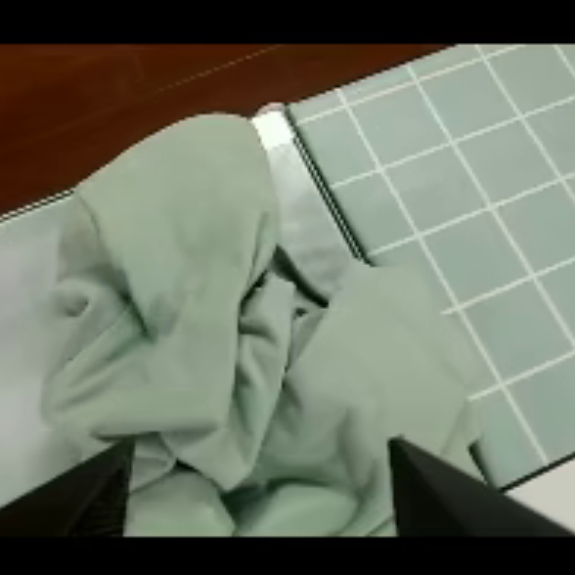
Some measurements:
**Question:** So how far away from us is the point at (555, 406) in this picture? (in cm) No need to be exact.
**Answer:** Approximately 40 centimeters.

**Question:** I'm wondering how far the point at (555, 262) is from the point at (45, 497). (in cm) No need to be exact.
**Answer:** I get 38 centimeters.

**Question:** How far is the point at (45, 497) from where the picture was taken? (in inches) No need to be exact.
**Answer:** I'd say 6 inches.

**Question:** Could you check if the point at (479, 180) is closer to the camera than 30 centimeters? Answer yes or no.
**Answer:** no

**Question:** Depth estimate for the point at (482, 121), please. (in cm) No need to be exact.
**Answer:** The camera is 49 centimeters from the point at (482, 121).

